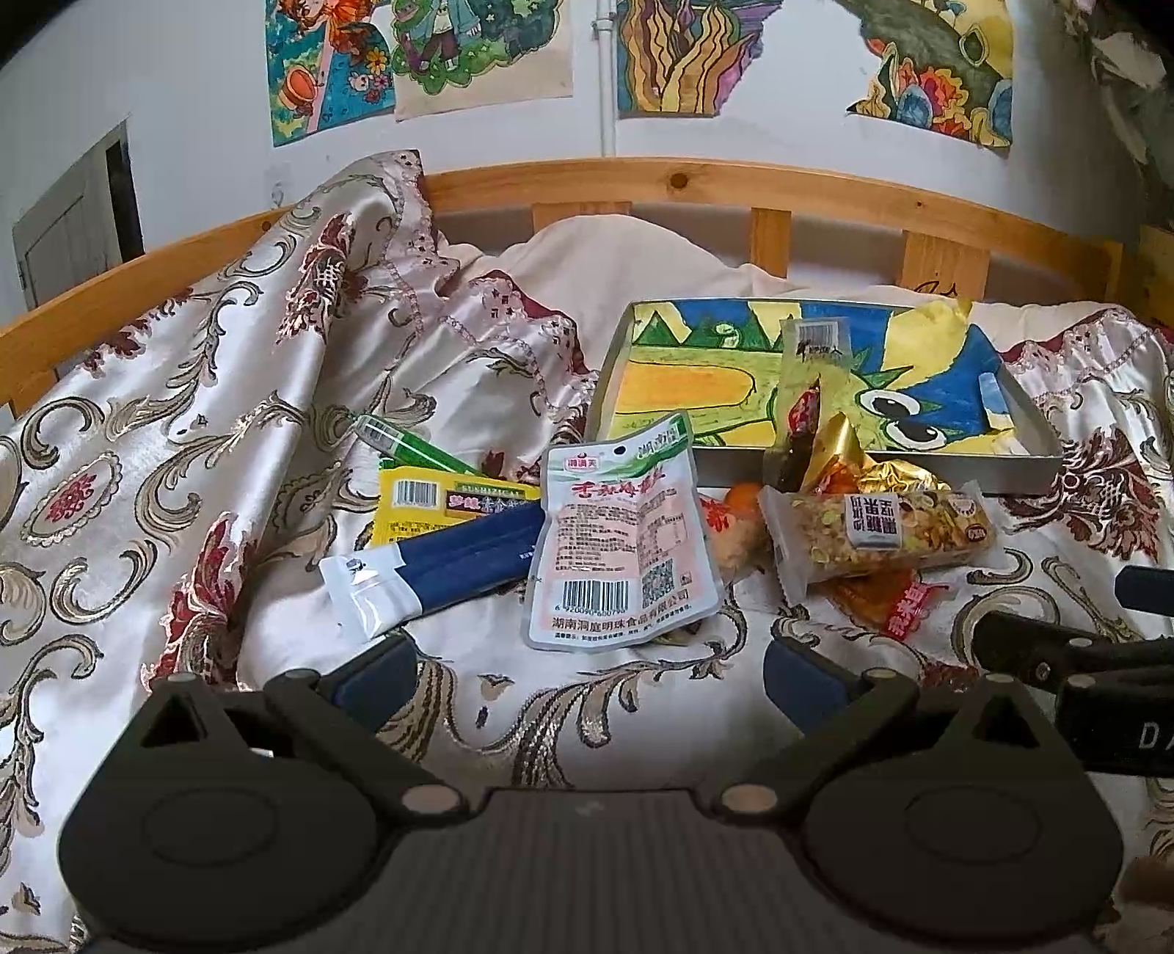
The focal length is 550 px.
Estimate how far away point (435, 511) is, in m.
0.29
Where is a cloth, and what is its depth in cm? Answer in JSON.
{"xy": [177, 492], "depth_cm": 26.6}
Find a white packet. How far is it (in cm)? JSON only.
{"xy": [621, 571], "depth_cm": 27.1}
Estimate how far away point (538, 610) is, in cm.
25.4
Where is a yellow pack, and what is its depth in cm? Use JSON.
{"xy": [417, 498], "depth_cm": 29.1}
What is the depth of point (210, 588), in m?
0.21
